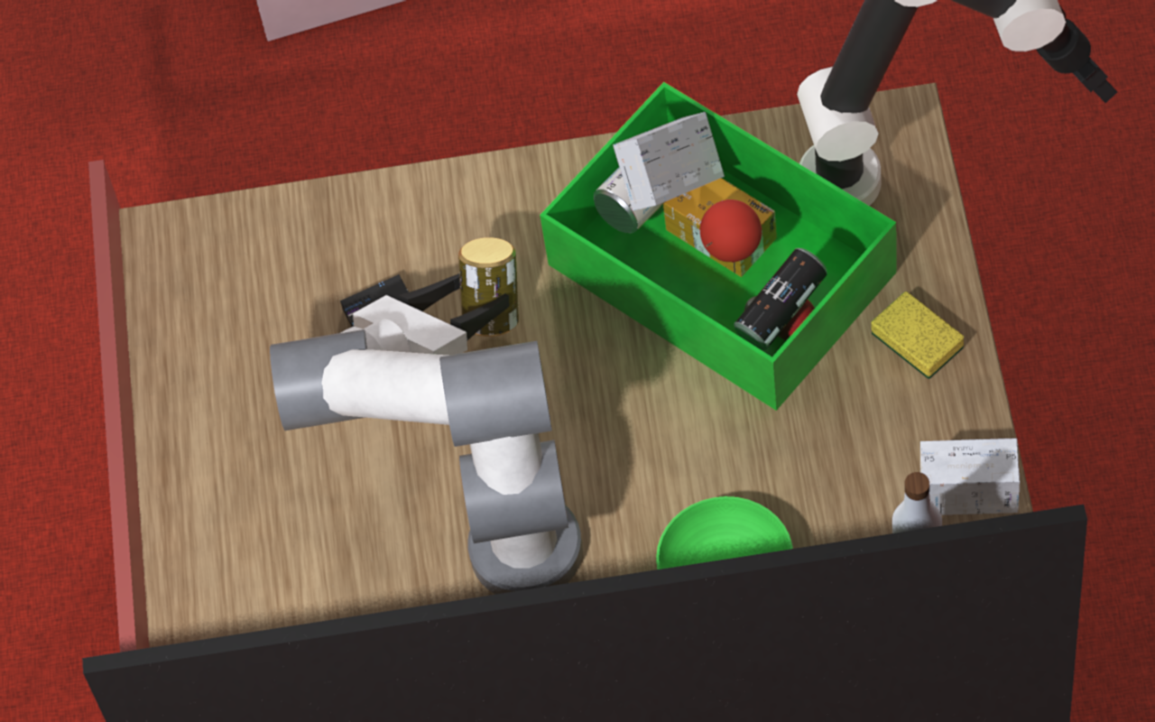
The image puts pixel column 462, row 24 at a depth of five hundred fifty-eight centimetres.
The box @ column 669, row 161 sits four hundred forty-one centimetres from the camera.
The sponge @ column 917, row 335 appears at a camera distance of four hundred forty-two centimetres.
